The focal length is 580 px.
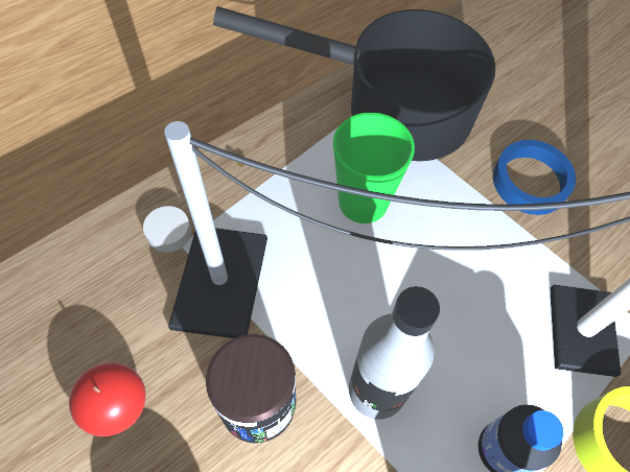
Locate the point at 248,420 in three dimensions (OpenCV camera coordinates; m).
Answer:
(-0.053, 0.148, 0.475)

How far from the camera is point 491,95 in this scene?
0.787 metres

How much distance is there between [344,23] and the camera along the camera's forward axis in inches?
44.96

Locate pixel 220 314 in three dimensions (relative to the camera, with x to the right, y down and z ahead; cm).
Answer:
(-9.7, 8.2, 61.4)

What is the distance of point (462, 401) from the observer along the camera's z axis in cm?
59.0

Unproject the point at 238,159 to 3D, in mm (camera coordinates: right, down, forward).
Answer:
(-55, -56, 428)

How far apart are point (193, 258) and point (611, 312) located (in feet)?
1.420

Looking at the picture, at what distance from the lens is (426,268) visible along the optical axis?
2.165 ft

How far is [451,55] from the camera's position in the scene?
30.02 inches

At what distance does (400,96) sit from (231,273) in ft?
1.103

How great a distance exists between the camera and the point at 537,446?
470 millimetres

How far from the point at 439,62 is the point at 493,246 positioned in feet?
1.264

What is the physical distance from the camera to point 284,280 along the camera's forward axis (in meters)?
0.650

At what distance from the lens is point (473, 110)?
2.194 feet

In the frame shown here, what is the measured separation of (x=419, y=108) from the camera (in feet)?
2.514
